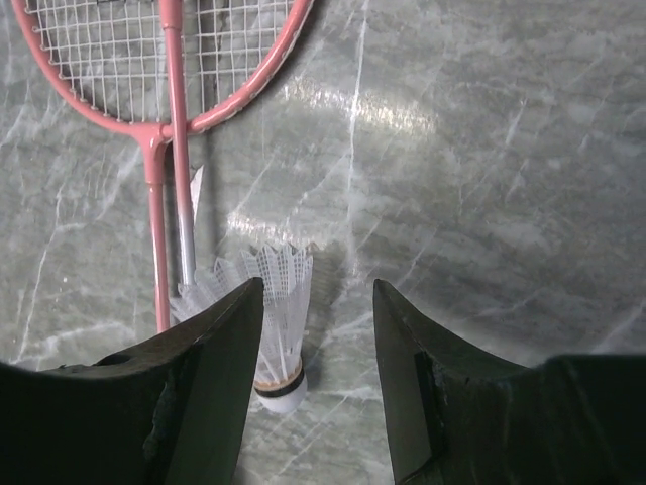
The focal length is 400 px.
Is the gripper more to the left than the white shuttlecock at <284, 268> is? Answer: no
